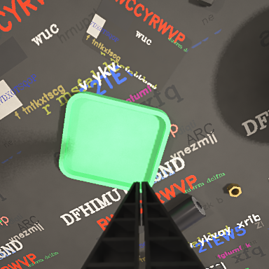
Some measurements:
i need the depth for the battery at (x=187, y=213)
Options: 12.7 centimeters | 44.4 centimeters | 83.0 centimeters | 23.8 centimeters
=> 23.8 centimeters
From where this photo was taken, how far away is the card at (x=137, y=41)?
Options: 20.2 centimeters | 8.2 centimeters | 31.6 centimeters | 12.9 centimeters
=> 20.2 centimeters
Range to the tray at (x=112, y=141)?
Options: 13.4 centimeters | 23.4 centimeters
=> 23.4 centimeters
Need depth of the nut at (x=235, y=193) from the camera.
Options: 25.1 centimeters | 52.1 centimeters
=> 25.1 centimeters
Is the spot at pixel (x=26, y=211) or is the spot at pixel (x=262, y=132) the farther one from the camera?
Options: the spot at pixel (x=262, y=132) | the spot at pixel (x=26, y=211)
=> the spot at pixel (x=26, y=211)
